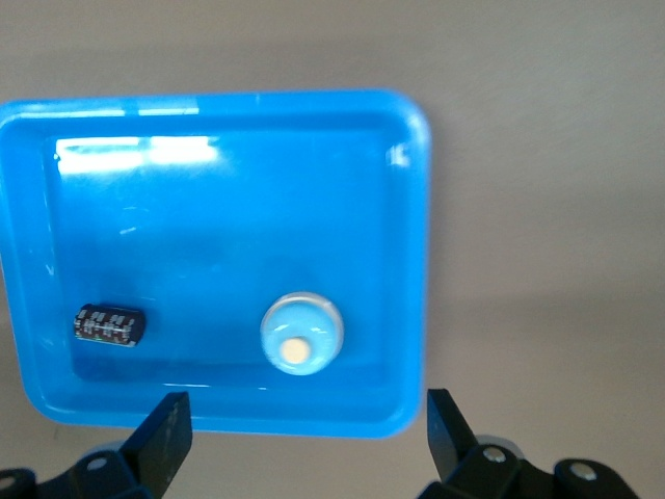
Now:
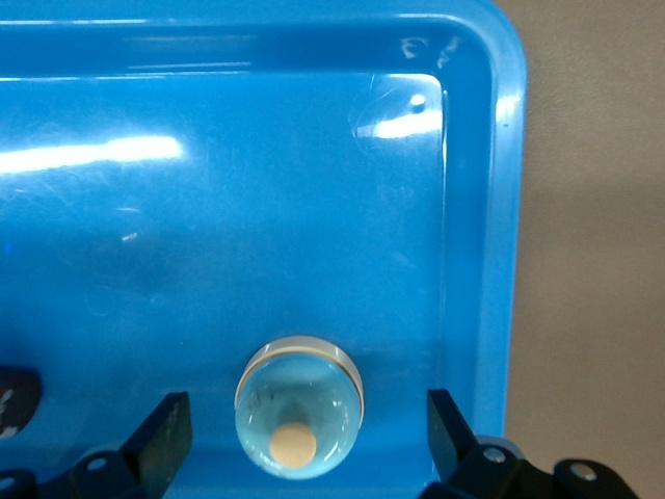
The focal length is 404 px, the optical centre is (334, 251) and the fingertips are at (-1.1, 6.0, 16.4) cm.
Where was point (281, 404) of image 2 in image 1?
[289, 328]
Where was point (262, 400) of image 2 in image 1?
[278, 326]
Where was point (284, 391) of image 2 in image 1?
[292, 321]
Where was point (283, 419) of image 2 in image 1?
[290, 336]
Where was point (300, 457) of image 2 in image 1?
[300, 357]
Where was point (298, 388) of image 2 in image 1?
[301, 320]
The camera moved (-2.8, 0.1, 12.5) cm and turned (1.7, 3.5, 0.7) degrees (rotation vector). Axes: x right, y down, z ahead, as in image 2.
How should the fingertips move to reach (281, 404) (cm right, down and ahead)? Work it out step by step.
Same point in image 1: (289, 328)
Lens distortion: small
Corrected for the turn = (289, 328) rotated by (-1.7, -3.5, -0.7) degrees = (264, 342)
Parallax in y = 342 − 404 = -62 px
Pixels from centre = 342 − 251 = 91 px
Depth = (focal length × move down − pixels from centre × move ahead) ÷ parallax = (404 × 0.1 − 91 × 12.5) ÷ (-62) = (40.4 − 1137.5) ÷ (-62) = -1097.1 ÷ (-62) = 17.7 cm
Right of the camera = (x − centre x) × depth ÷ focal length = (281 − 334) × 17.7 ÷ 404 = -2.3 cm
Down from the camera = (y − centre y) × depth ÷ focal length = (404 − 251) × 17.7 ÷ 404 = 6.7 cm
Offset = (right, down, depth) − fingertips = (-2.3, 6.7, 17.7) − (-1.1, 6.0, 16.4) = (-1.2, 0.7, 1.3) cm
Between the fingers? maybe
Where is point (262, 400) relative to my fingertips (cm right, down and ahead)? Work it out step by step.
Same point in image 1: (278, 326)
Lens distortion: small
Corrected for the turn = (278, 326) rotated by (-1.7, -3.5, -0.7) degrees = (253, 340)
Parallax in y = 340 − 400 = -60 px
Pixels from centre = 340 − 251 = 89 px
Depth = (focal length × move down − pixels from centre × move ahead) ÷ parallax = (404 × 0.1 − 89 × 12.5) ÷ (-60) = (40.4 − 1112.5) ÷ (-60) = -1072.1 ÷ (-60) = 17.9 cm
Right of the camera = (x − centre x) × depth ÷ focal length = (262 − 334) × 17.9 ÷ 404 = -3.2 cm
Down from the camera = (y − centre y) × depth ÷ focal length = (400 − 251) × 17.9 ÷ 404 = 6.6 cm
Offset = (right, down, depth) − fingertips = (-3.2, 6.6, 17.9) − (-1.1, 6.0, 16.4) = (-2.1, 0.6, 1.5) cm
Between the fingers? maybe
